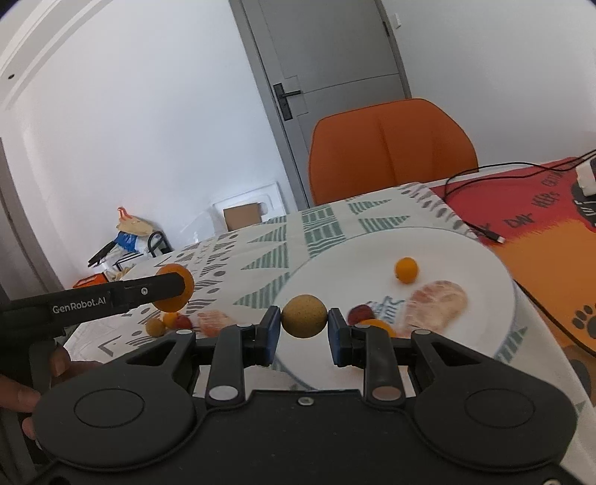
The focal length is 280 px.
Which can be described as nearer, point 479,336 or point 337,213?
point 479,336

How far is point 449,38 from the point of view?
778 millimetres

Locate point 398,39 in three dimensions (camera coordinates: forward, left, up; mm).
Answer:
(1237, -546, 1220)

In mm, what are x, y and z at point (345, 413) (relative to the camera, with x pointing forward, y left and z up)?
(51, -8, -35)

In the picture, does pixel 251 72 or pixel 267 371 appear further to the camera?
pixel 251 72

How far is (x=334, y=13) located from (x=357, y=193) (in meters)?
1.35

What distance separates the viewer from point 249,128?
1.56m

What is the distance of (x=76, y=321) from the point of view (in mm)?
106

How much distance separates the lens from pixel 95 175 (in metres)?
1.63

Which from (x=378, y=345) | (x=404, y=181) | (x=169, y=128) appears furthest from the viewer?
(x=169, y=128)

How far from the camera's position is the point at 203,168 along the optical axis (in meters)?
1.66

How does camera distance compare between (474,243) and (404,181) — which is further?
(404,181)

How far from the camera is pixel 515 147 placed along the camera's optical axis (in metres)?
0.70

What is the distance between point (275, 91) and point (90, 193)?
162.5 centimetres

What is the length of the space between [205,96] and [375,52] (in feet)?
3.51

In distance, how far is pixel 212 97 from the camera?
4.781 ft

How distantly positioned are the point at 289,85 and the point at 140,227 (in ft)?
4.47

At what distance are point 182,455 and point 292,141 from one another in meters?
1.70

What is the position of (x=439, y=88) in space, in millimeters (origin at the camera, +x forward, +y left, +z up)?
(1079, -646, 768)

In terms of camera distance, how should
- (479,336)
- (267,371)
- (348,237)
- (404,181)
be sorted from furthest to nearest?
(404,181) → (348,237) → (267,371) → (479,336)

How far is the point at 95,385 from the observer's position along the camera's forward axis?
4.7cm

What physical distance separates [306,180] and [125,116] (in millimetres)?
1355

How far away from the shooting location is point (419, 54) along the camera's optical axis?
3.608 feet
